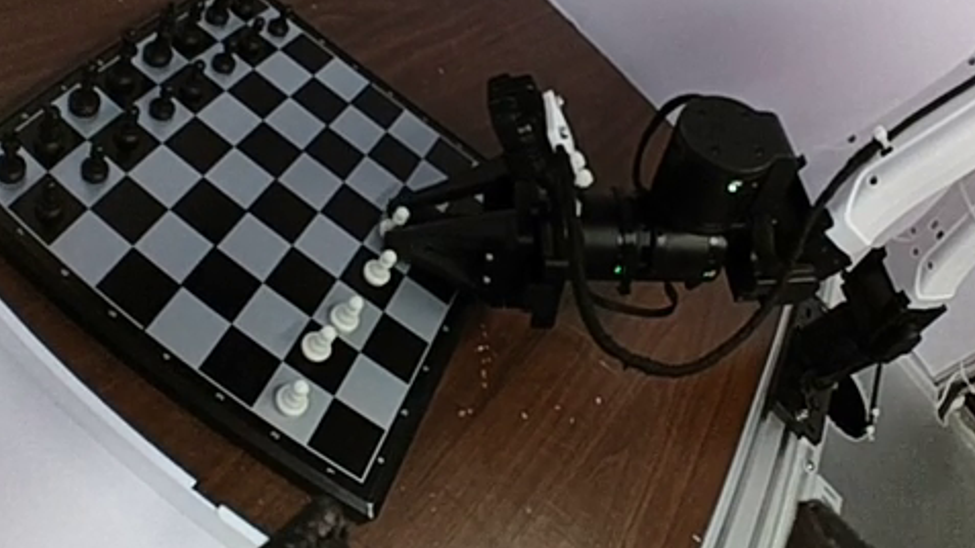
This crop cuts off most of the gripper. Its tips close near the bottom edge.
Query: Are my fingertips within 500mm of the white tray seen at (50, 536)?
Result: yes
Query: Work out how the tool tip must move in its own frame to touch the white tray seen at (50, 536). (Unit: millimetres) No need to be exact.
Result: 215mm to the left, 132mm down, 61mm forward
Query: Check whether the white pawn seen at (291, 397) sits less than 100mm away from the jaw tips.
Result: no
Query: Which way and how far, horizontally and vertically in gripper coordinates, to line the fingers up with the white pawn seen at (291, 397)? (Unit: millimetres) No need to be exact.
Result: 131mm to the left, 128mm down
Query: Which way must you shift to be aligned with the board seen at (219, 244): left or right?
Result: left
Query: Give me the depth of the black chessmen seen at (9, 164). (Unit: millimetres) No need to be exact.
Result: roughly 267mm
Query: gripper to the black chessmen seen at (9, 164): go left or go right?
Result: left
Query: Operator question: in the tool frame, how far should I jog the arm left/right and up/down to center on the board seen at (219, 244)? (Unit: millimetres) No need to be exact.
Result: 185mm to the left, 79mm down
